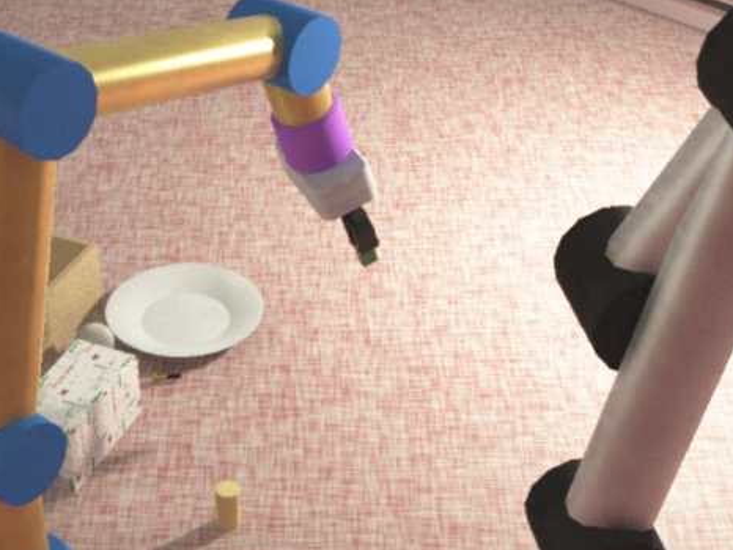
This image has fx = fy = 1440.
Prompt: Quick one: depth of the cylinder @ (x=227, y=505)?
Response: 4.1 feet

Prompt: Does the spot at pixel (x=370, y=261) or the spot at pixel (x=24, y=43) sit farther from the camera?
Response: the spot at pixel (x=370, y=261)

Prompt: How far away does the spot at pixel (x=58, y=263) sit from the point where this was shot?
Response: 5.0 feet

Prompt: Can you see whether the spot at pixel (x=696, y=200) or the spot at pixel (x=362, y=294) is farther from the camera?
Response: the spot at pixel (x=362, y=294)

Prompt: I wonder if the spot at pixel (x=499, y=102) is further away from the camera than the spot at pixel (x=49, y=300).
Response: yep

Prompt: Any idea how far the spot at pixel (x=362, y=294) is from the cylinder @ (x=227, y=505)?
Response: 1.3 feet

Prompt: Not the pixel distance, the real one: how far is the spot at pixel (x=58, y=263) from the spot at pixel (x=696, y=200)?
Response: 2.7 feet

